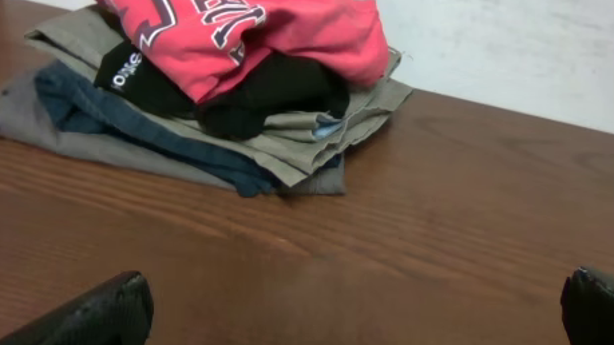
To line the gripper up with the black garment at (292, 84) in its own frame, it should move 5.3 centimeters left and 4.4 centimeters down.
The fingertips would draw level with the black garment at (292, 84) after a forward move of 26.4 centimeters.
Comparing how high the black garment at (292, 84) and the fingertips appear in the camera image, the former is higher.
